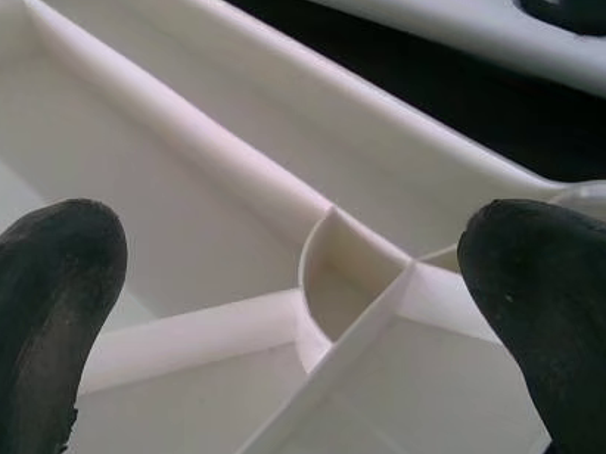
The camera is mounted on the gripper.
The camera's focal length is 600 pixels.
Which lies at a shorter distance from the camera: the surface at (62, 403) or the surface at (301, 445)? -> surface at (62, 403)
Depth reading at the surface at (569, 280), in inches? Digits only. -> 3.0
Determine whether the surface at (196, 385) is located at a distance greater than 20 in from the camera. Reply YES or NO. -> NO.
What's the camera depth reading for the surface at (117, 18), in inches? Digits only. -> 11.3
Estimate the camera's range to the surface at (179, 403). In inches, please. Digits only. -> 7.6
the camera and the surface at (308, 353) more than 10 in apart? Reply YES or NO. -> NO.
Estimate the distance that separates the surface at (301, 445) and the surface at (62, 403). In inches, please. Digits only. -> 4.2
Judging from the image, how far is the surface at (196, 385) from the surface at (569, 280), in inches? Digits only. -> 5.7
